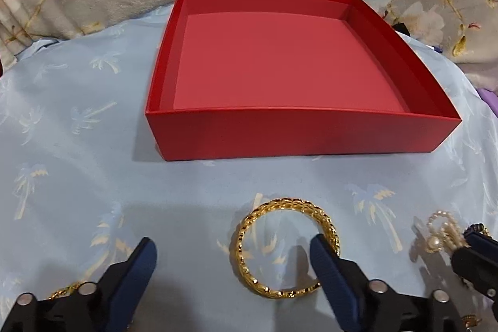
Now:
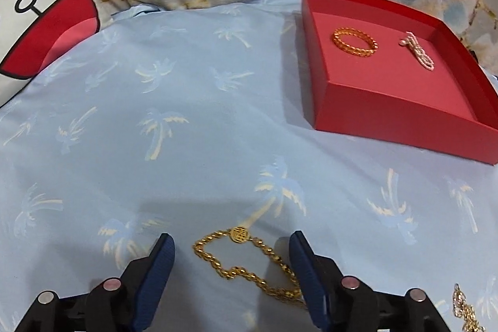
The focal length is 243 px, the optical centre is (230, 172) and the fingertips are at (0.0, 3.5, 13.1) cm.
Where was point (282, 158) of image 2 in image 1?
[120, 204]
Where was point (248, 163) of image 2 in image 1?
[90, 213]
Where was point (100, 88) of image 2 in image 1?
out of view
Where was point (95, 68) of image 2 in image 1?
out of view
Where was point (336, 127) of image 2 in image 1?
[188, 154]
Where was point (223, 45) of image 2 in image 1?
[95, 76]
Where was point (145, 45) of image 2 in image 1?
[26, 91]
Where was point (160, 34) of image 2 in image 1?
[41, 76]
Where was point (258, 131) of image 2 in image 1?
[102, 175]
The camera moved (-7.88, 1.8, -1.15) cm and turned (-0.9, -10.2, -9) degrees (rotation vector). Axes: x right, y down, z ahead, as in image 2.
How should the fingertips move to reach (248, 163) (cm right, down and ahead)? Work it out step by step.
Match in image 1: (90, 213)
Lens distortion: too large to triangulate
Depth ≈ 15.7 cm
Right of the camera = (x - centre x) · depth / focal length = (248 - 230) · 15.7 / 243 = 1.2 cm
Down from the camera = (y - centre y) · depth / focal length = (163 - 172) · 15.7 / 243 = -0.6 cm
From the fingertips = (right, down, depth) - fingertips = (1.2, -0.6, 15.7) - (0.0, 3.5, 13.1) = (1.2, -4.1, 2.6) cm
If I closed now, would that point be between the fingertips? no
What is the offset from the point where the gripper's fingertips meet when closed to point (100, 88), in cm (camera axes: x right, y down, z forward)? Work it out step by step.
Match in image 1: out of view, so can't triangulate
Depth ≈ 21.8 cm
Right of the camera ≈ -13.7 cm
Down from the camera ≈ -8.8 cm
From the fingertips = (right, down, depth) - fingertips = (-13.7, -8.8, 21.8) - (0.0, 3.5, 13.1) = (-13.7, -12.3, 8.7) cm
If I closed now, would that point be between the fingertips? no
